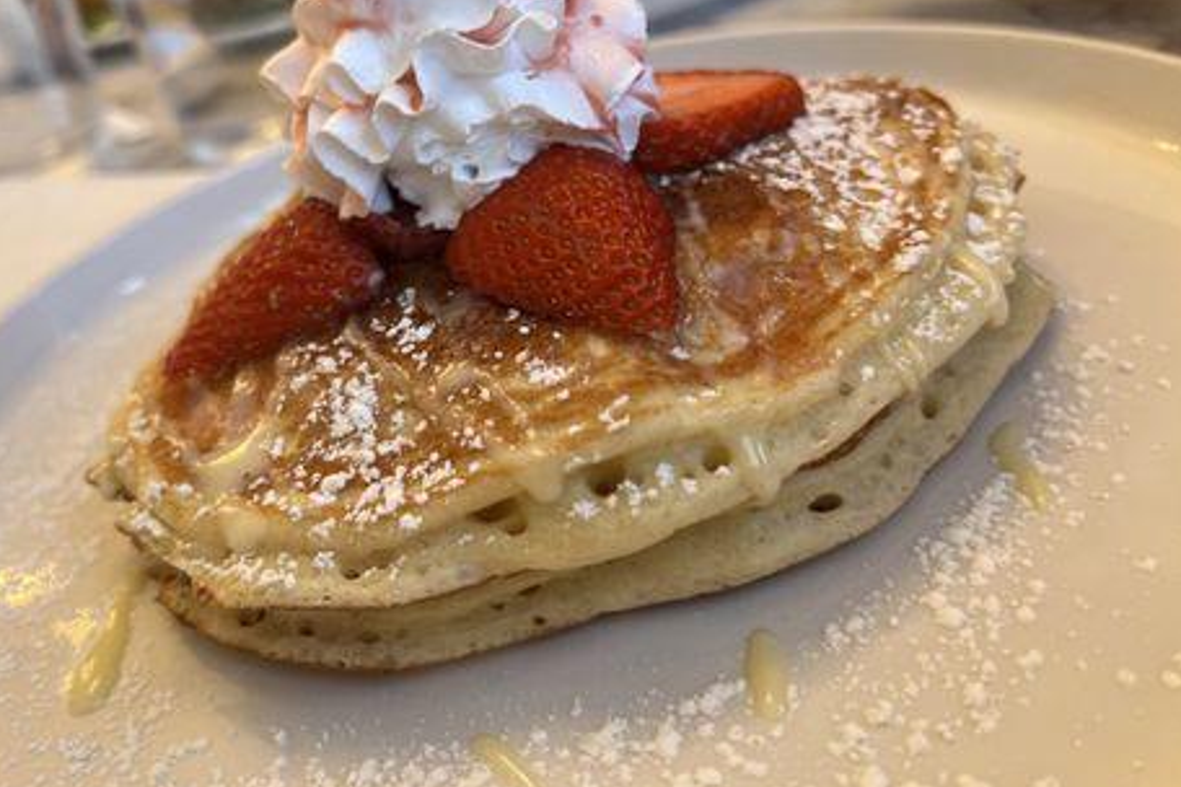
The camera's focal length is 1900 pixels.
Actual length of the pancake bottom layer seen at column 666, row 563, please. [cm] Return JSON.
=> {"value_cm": 12}
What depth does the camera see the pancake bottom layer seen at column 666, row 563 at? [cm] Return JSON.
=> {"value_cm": 26}
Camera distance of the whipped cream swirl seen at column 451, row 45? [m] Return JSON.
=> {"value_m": 0.28}
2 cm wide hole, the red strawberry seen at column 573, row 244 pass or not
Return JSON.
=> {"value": false}
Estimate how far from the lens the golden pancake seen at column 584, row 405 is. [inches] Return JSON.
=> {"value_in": 10}
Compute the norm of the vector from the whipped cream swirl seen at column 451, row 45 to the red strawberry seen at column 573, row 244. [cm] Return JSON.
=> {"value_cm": 4}
